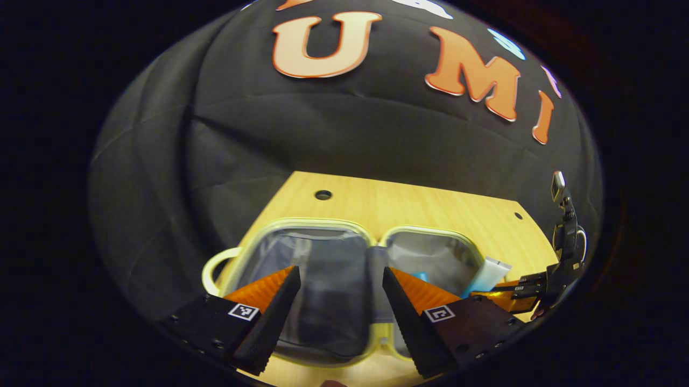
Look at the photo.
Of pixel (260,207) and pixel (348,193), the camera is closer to pixel (348,193).
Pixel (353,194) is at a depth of 62.1 cm.
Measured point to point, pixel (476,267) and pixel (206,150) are 99.7 cm apart.
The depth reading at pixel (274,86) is 41.7 cm.
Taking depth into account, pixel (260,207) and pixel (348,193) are 44.1 cm apart.
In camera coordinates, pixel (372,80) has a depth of 38.0 cm.
